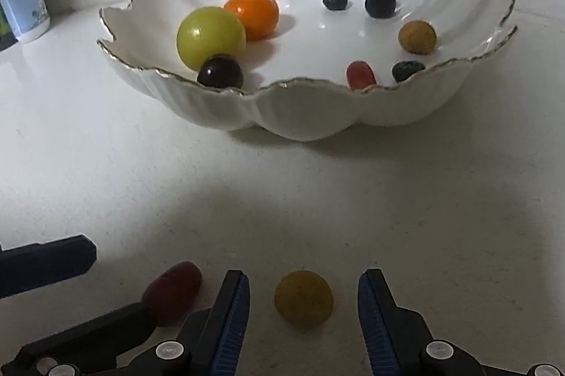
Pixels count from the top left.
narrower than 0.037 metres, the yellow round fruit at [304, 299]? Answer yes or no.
Yes.

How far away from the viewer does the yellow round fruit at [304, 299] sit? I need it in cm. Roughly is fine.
Somewhere near 14 centimetres.

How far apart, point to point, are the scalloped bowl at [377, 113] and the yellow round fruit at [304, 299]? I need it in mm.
roughly 87 millimetres

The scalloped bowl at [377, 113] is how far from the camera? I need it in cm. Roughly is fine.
Estimated at 16 centimetres.

